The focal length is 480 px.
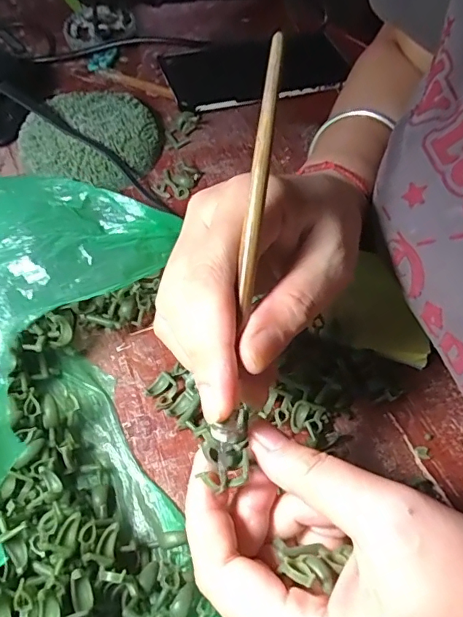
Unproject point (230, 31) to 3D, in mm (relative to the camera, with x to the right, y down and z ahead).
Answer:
(-2, -277, 504)

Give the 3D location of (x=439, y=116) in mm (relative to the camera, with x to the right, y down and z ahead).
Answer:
(86, -79, 208)

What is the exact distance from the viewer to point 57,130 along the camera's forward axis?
0.365 meters

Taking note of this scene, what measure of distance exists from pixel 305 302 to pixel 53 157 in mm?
264

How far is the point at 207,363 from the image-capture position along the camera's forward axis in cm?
16.6

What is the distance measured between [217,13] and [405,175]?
0.384 m

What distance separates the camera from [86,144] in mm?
360

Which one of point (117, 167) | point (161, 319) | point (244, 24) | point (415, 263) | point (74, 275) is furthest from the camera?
point (244, 24)

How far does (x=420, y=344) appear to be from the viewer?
0.945ft

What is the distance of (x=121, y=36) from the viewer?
48.5 cm

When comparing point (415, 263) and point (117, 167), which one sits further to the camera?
point (117, 167)

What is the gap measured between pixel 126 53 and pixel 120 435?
0.376 meters

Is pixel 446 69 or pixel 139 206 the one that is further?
pixel 139 206

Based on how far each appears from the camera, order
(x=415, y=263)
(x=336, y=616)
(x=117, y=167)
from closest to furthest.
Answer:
(x=336, y=616), (x=415, y=263), (x=117, y=167)

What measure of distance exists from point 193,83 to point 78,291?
1.018 feet

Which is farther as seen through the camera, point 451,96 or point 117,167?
point 117,167

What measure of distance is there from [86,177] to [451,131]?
24.9 cm

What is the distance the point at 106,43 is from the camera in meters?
0.463

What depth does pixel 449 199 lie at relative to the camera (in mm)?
205

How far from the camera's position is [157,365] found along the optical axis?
292 millimetres

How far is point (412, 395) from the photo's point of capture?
282mm

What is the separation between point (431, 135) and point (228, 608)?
200mm

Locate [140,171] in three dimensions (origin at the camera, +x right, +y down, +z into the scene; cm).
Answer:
(-7.0, -10.4, 37.5)
